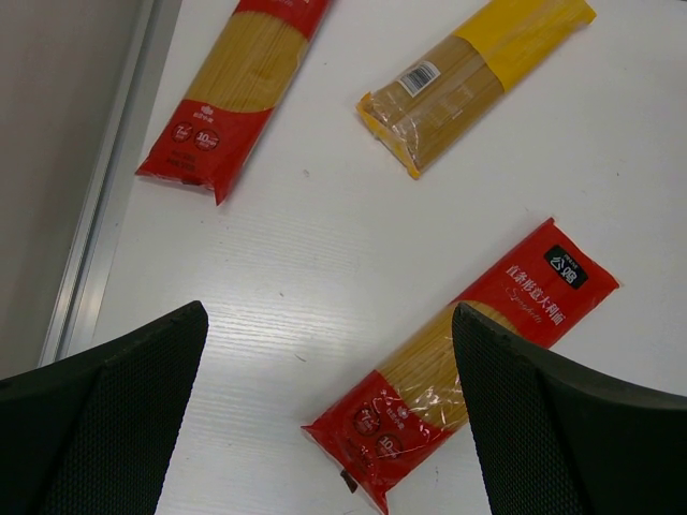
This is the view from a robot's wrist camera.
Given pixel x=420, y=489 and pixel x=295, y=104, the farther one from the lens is pixel x=295, y=104.
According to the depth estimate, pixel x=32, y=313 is 372 mm from the camera.
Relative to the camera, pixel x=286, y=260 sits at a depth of 376 mm.
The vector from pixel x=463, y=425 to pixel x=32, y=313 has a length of 391 mm.
